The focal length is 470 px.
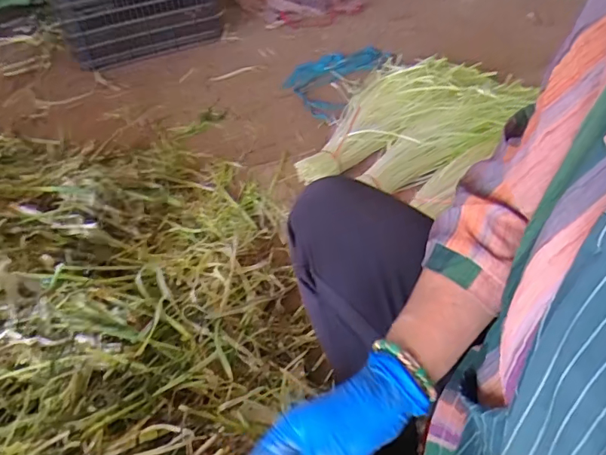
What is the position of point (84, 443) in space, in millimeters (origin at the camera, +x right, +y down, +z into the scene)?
(-266, 263, 578)

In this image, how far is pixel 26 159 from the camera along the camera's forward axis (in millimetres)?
1129

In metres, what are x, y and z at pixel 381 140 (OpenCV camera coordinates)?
(0.187, -0.209, 1.137)

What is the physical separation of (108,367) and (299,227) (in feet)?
1.282

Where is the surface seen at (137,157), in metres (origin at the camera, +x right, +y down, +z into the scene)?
(-0.408, -0.172, 1.167)

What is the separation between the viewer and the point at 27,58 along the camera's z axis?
4.803ft

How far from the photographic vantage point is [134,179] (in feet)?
3.408

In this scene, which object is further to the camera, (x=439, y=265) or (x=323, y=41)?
(x=323, y=41)

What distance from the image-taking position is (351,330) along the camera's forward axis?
1.639 ft

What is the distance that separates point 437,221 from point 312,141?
862 millimetres

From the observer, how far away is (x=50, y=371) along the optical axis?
71.5 cm

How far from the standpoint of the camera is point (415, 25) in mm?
1716

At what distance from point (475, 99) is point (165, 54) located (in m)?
0.971

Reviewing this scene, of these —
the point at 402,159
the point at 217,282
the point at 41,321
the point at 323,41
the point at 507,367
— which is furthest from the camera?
the point at 323,41

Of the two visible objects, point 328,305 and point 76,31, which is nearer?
point 328,305

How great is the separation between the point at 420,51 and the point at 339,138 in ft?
2.543

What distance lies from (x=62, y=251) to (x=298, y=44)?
1079 mm

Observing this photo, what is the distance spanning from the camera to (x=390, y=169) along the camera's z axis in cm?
104.2

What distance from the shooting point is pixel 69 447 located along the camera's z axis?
1.885 ft

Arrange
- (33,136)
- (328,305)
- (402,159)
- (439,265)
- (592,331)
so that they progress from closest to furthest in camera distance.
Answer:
(592,331)
(439,265)
(328,305)
(402,159)
(33,136)

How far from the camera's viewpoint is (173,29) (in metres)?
1.512

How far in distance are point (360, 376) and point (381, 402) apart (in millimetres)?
24
